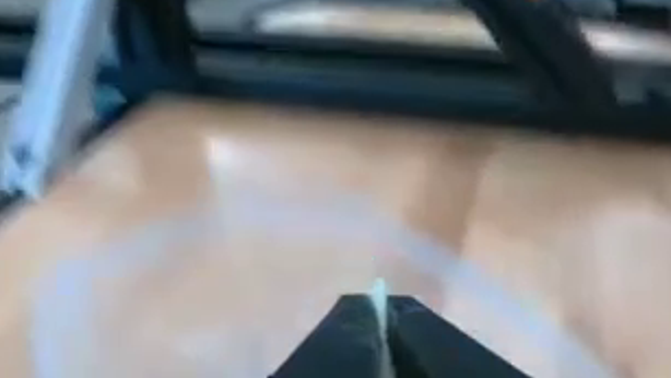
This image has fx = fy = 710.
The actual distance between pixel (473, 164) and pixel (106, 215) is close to 16 cm.
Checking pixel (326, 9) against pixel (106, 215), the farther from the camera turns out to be pixel (326, 9).
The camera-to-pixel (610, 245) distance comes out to 26 cm.
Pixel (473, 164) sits 31 cm from the camera.
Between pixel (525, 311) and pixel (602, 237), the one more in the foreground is pixel (525, 311).
